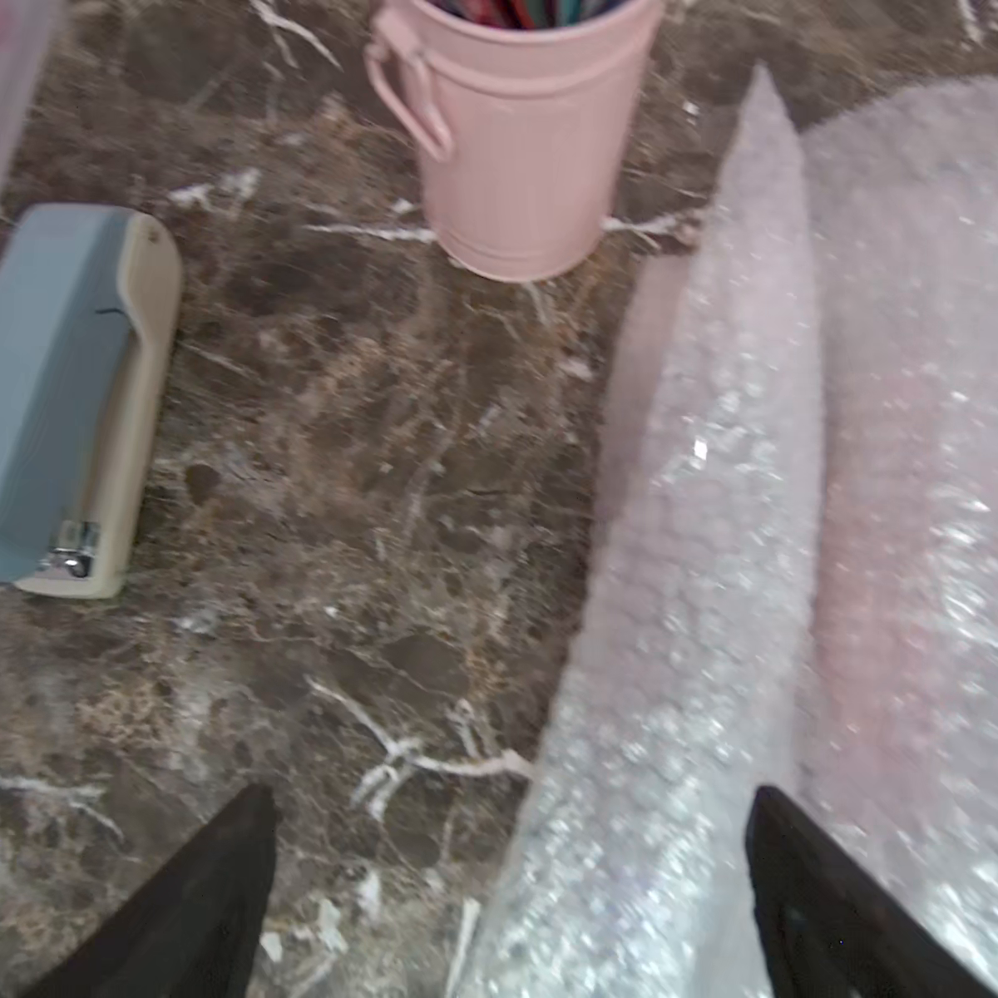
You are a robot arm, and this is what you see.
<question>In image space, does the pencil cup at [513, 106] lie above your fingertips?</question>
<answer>yes</answer>
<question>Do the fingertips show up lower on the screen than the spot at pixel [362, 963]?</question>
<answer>no</answer>
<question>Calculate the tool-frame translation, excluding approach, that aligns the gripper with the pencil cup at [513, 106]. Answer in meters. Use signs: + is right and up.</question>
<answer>[0.002, 0.112]</answer>
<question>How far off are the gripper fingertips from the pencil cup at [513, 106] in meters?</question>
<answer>0.184</answer>
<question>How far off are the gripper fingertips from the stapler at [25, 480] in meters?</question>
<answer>0.196</answer>
